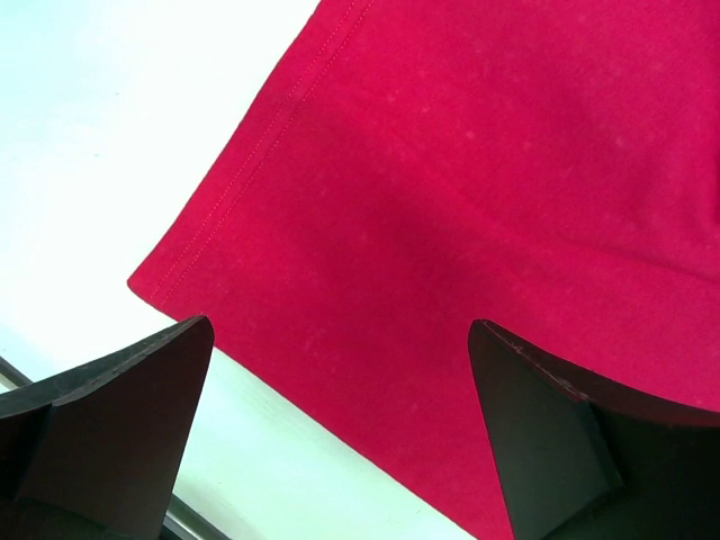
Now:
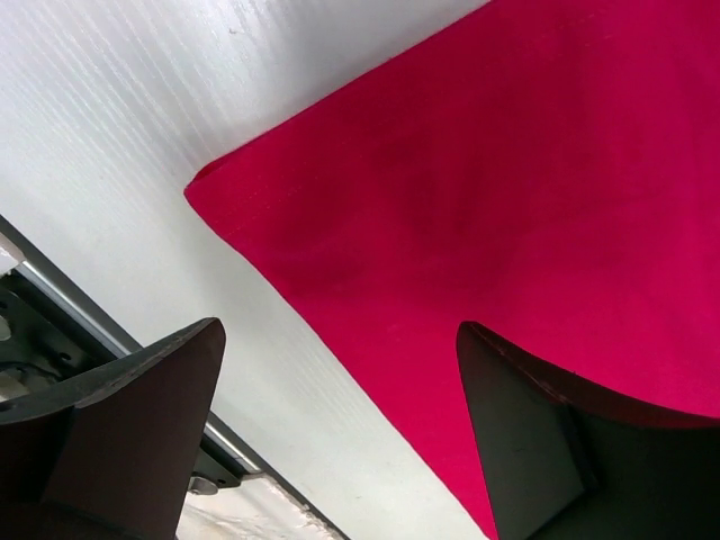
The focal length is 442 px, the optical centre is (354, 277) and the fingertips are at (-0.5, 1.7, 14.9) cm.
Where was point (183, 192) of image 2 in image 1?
[126, 283]
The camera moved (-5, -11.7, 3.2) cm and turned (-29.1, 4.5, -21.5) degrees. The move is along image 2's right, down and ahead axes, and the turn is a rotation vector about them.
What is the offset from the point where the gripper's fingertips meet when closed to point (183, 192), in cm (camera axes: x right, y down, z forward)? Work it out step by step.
Match in image 1: (126, 283)
Lens distortion: small
Without the rotation = (126, 283) rotated by (29.1, -4.5, 21.5) degrees = (95, -84)
Parallax in y = -84 - 192 = -276 px
Pixels from centre = -84 - 277 = -361 px
Depth = (focal length * move down - pixels from centre * move ahead) / parallax = (442 * (-11.7) - (-361) * 3.2) / (-276) = (-5171.4 - (-1155.2)) / (-276) = -4016.2 / (-276) = 14.6 cm
Right of the camera = (x - centre x) * depth / focal length = (183 - 354) * 14.6 / 442 = -5.6 cm
Down from the camera = (y - centre y) * depth / focal length = (192 - 277) * 14.6 / 442 = -2.8 cm
Offset = (right, down, depth) - fingertips = (-5.6, -2.8, 14.6) - (-0.5, 1.7, 14.9) = (-5.1, -4.5, -0.3) cm
Is that point where the fingertips would close? no
